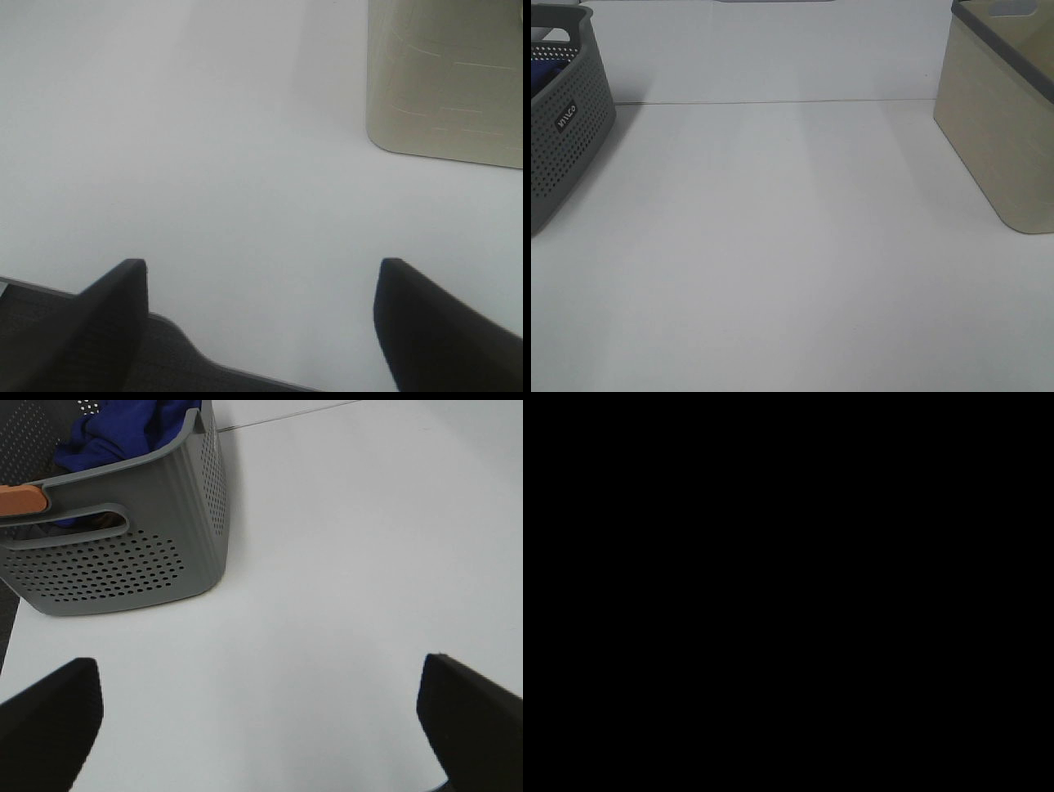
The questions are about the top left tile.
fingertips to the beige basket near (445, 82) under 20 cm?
no

